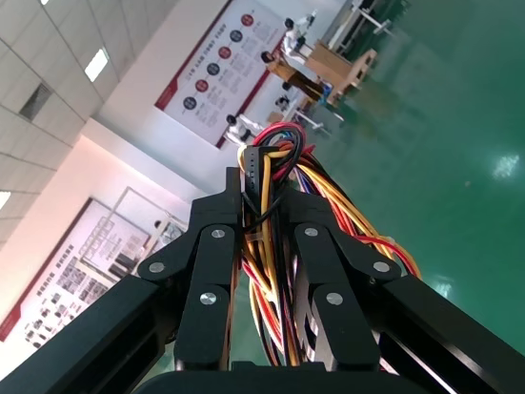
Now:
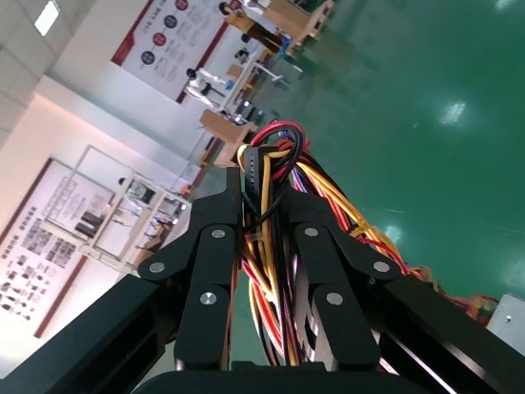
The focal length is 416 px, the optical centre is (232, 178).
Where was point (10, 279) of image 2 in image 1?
[43, 316]
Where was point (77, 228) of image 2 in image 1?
[111, 270]
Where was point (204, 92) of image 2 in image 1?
[243, 138]
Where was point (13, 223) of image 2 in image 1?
[51, 261]
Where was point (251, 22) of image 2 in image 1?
[292, 70]
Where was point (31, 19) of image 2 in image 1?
[82, 66]
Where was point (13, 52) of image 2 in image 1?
[63, 97]
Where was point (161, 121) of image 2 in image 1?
[199, 165]
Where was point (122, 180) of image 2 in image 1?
[158, 223]
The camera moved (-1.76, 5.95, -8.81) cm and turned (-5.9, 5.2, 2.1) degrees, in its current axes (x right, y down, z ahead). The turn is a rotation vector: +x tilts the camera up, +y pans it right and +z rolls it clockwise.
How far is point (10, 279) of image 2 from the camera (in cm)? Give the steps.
Same point in image 1: (43, 316)
Lens distortion: small
Without the rotation = (43, 316) rotated by (5.9, -5.2, -2.1) degrees = (6, 283)
Parallax in x = 6 - 10 = -4 px, too small to triangulate
Depth ~ 704.8 cm
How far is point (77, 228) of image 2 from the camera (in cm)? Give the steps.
Same point in image 1: (111, 270)
Lens distortion: small
Without the rotation = (111, 270) rotated by (5.9, -5.2, -2.1) degrees = (74, 233)
Parallax in y = 233 - 228 = 5 px, too small to triangulate
Depth ~ 742.4 cm
